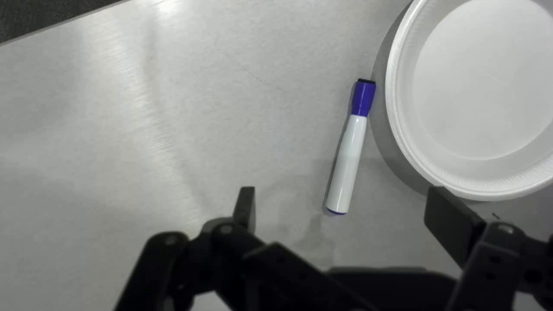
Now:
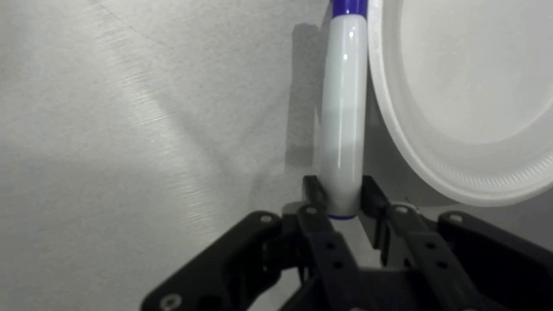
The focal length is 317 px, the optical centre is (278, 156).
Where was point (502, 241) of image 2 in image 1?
on the gripper
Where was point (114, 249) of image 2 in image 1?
hidden
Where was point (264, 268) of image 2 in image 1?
on the gripper
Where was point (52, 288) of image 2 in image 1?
hidden
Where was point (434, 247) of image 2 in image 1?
on the gripper
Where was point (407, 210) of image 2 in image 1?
on the gripper
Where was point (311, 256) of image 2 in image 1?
on the gripper
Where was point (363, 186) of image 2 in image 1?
on the gripper
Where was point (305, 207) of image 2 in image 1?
on the gripper
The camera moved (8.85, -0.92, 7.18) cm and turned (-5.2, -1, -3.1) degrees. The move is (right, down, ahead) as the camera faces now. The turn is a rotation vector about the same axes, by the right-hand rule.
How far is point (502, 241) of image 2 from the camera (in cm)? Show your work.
Same point in image 1: it moves with the camera, so can't triangulate
Depth by eye ≈ 10.5 cm
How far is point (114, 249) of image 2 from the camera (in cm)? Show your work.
Same point in image 1: hidden, so can't triangulate
Depth by eye ≈ 26.4 cm
